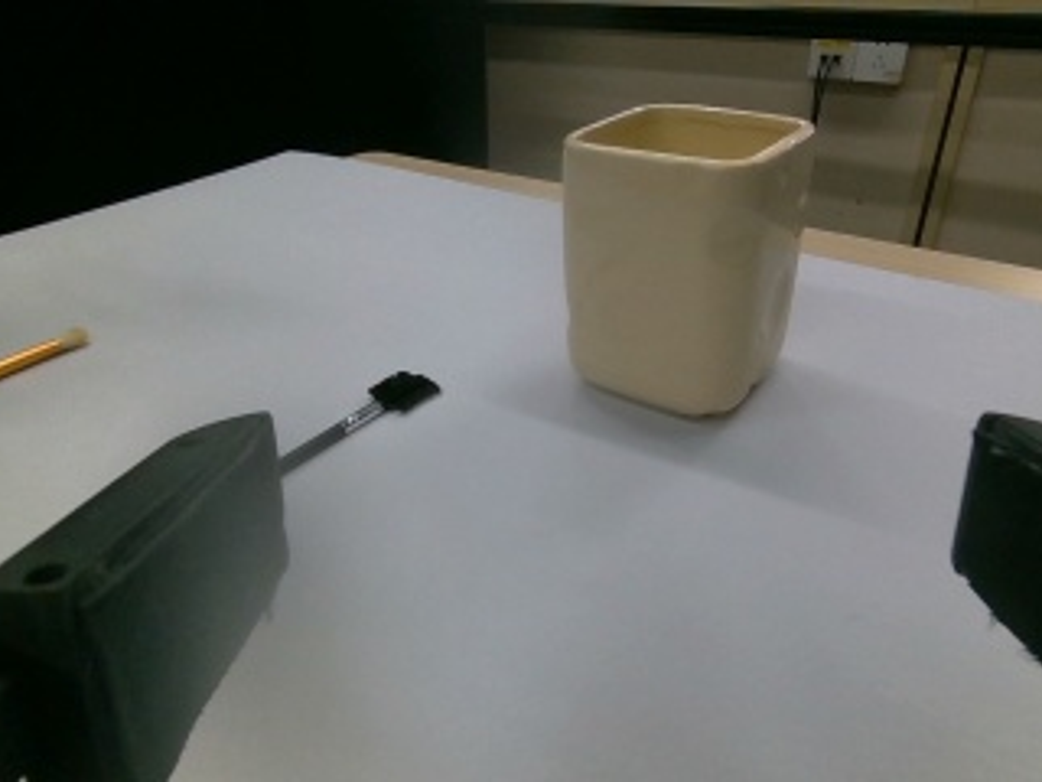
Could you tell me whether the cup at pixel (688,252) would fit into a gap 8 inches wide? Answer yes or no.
Yes
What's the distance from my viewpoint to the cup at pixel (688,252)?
It's roughly 257 millimetres from the lens.
